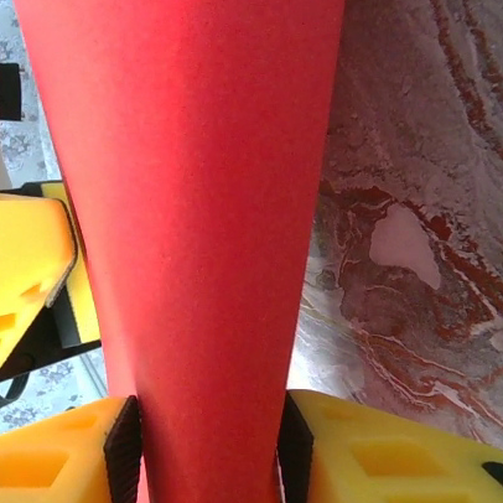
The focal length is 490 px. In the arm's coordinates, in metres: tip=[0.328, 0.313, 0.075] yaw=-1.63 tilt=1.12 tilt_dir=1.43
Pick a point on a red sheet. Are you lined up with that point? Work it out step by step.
Red sheet: at (182, 47)
Where the gripper would land if it went straight down: (207, 414)
Error right in the image ≈ 0.000 m
Error up in the image ≈ 0.066 m
Image right, in the arm's axes = (cos(yaw), sin(yaw)) = (cos(-1.63), sin(-1.63)) = (-0.059, -0.998)
Image up, in the arm's axes = (-sin(yaw), cos(yaw)) = (0.998, -0.059)
Move = error right × image right + error up × image up = 0.000 × (-0.059, -0.998) + 0.066 × (0.998, -0.059) = (0.066, -0.004) m
Target = tip + move = (0.328, 0.313) + (0.066, -0.004) = (0.394, 0.309) m
Length of the move = √(0.066² + (-0.004)²) = 0.066 m
Lined up (within 0.02 m)? 0.066 ≥ 0.02, so no
